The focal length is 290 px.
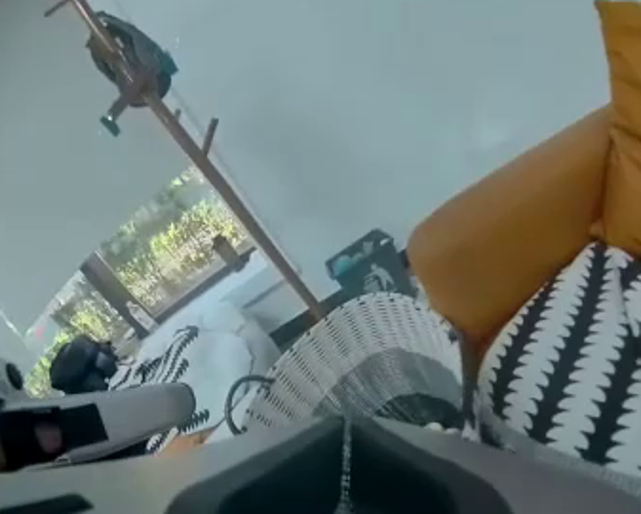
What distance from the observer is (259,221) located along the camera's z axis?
3.772 ft

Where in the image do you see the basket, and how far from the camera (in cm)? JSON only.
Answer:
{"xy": [369, 356], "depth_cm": 59.1}

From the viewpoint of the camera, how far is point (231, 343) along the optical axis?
2.864ft

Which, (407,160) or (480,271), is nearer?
(480,271)

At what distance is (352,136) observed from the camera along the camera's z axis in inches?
41.48

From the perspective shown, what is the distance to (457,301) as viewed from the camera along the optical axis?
13.90 inches

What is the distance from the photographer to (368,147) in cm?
107.1

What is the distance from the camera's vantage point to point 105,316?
1483 millimetres

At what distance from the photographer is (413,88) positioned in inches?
38.87

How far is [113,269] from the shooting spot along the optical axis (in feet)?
4.796

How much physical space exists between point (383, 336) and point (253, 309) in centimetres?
83.2

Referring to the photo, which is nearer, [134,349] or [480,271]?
[480,271]

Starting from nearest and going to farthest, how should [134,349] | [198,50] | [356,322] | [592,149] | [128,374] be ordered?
[592,149]
[356,322]
[198,50]
[128,374]
[134,349]

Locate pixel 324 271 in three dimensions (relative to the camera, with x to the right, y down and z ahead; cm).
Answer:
(1.6, 6.1, 123.8)

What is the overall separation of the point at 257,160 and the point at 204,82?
359mm

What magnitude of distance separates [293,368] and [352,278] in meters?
0.512

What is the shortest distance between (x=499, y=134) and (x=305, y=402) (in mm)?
1062

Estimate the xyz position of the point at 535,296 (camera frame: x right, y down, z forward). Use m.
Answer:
(0.300, 0.052, 0.337)
